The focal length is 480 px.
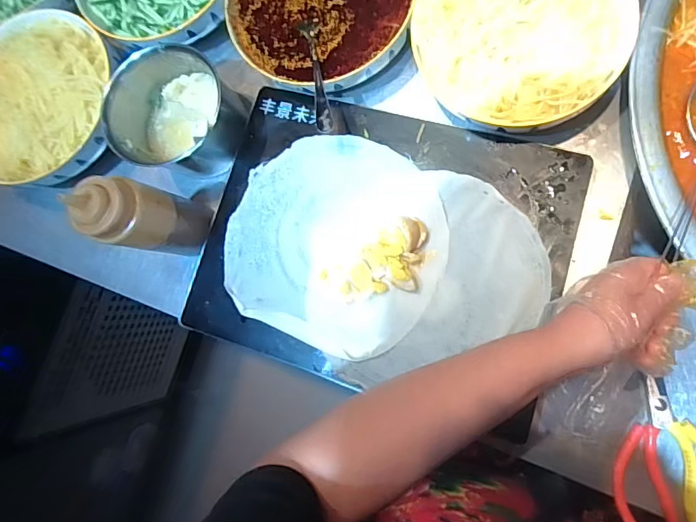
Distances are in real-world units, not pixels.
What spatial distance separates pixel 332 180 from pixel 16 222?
1.458 feet

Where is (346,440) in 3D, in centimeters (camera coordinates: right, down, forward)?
(0.1, 11.9, 34.0)

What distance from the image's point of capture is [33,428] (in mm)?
1014

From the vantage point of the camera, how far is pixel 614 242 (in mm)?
479

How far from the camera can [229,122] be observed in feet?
1.879

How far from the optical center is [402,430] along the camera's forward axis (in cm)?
34.1

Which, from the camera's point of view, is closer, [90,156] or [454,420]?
[454,420]

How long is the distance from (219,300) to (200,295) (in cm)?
2.4

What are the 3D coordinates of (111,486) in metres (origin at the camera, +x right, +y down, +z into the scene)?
(-0.559, 0.532, 1.292)

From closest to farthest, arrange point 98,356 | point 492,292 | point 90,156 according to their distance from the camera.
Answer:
point 492,292 < point 90,156 < point 98,356

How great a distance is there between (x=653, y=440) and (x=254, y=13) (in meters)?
0.622

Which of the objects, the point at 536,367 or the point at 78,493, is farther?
the point at 78,493

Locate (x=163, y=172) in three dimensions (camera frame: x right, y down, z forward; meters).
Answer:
(-0.233, -0.117, 0.639)

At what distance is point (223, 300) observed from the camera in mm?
576

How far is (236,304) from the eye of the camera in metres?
0.564

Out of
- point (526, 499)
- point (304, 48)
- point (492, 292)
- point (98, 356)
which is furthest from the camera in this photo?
point (98, 356)

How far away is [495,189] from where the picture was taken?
488 mm

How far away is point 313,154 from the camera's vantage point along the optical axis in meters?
0.552

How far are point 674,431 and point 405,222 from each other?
0.324 meters

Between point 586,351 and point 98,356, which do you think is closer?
point 586,351

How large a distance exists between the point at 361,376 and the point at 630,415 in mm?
270

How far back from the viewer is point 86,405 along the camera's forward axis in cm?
109.9

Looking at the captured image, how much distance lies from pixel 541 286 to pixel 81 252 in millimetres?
564
